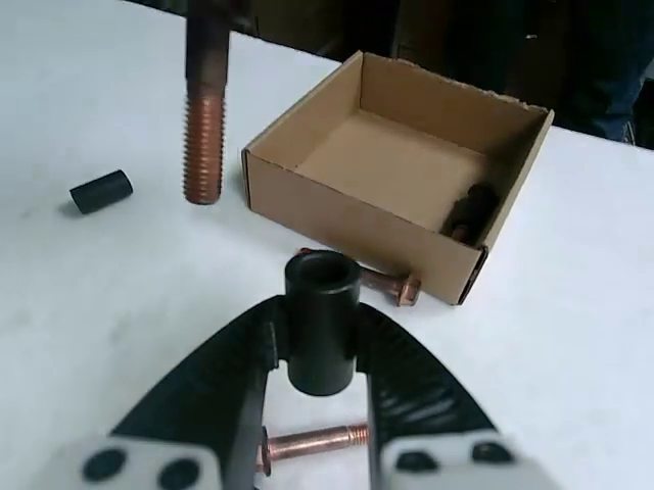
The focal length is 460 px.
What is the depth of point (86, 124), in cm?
36.2
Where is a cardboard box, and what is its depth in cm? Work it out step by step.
Position in the image: (337, 219)
Endpoints: (285, 113), (505, 220)
Size in pixels = √((505 − 285)² + (220 − 113)²) = 245 px
Physical size ≈ 15.3 cm
Depth = focal length × physical size ÷ size in pixels = 460 × 15.3 ÷ 245 = 28.7 cm
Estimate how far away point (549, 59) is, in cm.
101.7
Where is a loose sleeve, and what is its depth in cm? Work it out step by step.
Position in the image: (101, 191)
Endpoints: (96, 179), (107, 206)
Size in pixels = √((107 − 96)² + (206 − 179)²) = 29 px
Physical size ≈ 1.8 cm
Depth = focal length × physical size ÷ size in pixels = 460 × 1.8 ÷ 29 = 28.6 cm
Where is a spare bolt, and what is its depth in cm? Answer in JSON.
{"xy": [378, 281], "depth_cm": 26.8}
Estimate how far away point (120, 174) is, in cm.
30.4
